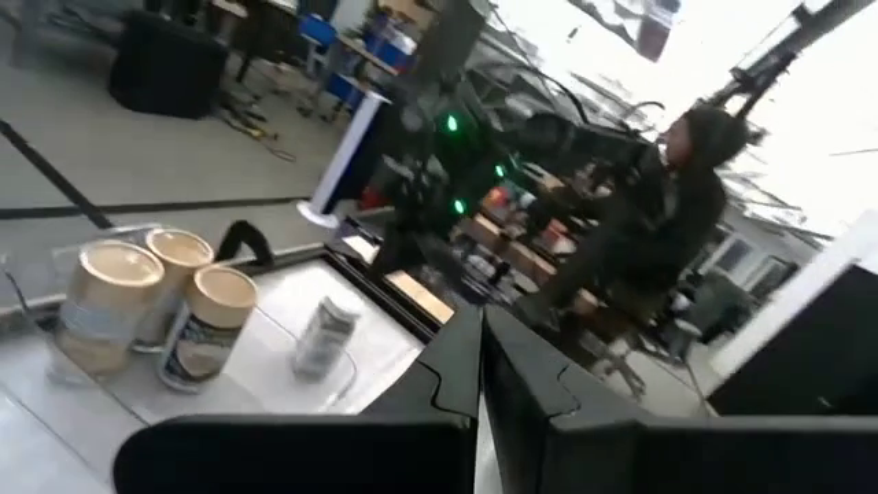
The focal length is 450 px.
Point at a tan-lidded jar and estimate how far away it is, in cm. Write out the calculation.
Pixel: (120, 272)
Edge pixels: (78, 364), (130, 244)
Span in the image = sqrt((130 - 78)^2 + (364 - 244)^2) = 131 px
Real span ≈ 10.7 cm
Depth = focal length * real span / span in the image = 450 * 10.7 / 131 = 36.8 cm
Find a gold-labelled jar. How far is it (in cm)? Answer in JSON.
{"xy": [181, 249], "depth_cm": 41.8}
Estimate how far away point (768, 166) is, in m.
3.74
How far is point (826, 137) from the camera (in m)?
3.54
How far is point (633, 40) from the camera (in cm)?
389.1
